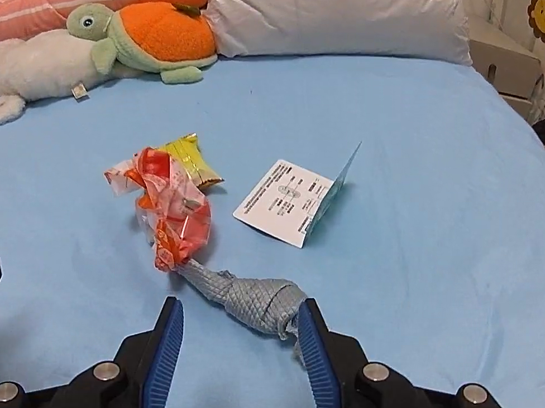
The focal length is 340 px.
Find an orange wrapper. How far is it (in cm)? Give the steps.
Location: (173, 209)
Edge pixels: (137, 154), (193, 253)
Apparent size = √((193 − 137)² + (253 − 154)²) = 114 px
Physical size ≈ 8.4 cm
Depth = focal length × physical size ÷ apparent size = 340 × 8.4 ÷ 114 = 25.1 cm
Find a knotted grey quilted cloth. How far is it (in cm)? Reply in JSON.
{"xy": [266, 305], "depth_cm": 21.5}
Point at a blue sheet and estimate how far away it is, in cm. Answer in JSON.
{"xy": [462, 259], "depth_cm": 25.2}
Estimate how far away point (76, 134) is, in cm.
40.3
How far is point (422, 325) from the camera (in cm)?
21.9
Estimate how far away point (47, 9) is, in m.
0.468
